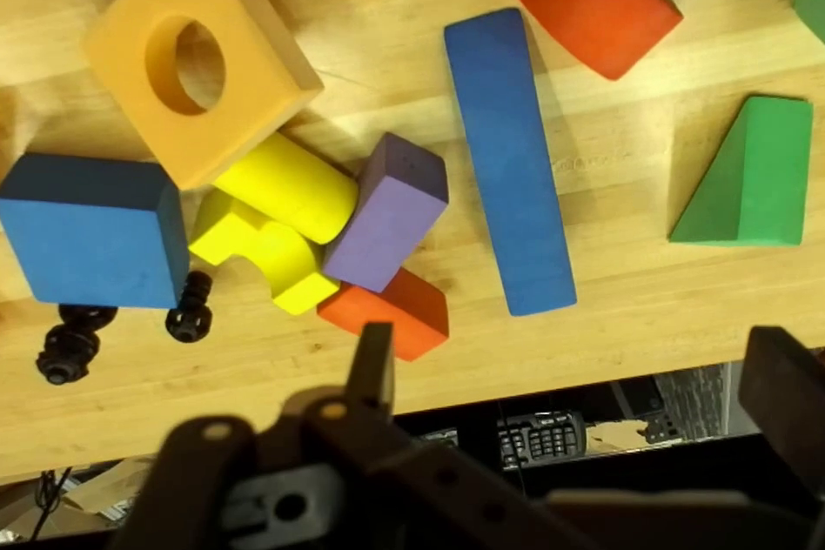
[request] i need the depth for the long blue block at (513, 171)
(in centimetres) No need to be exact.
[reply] 31 cm
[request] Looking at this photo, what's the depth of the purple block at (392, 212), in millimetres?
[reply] 320 mm
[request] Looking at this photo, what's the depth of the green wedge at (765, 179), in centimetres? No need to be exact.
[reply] 32 cm
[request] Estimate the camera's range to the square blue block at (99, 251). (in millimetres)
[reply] 327 mm
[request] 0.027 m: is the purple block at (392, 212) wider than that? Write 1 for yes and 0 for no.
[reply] 1
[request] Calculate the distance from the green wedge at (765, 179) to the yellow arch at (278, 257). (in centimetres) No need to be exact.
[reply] 26 cm
